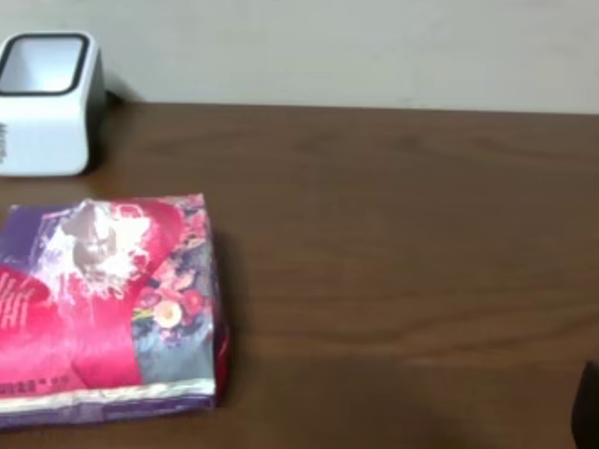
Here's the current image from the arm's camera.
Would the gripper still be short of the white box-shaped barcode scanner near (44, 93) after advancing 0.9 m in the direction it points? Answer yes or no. No
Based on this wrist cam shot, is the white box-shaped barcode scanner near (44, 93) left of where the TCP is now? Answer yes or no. Yes
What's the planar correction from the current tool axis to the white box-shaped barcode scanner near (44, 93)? Left by 0.179 m and down by 0.036 m
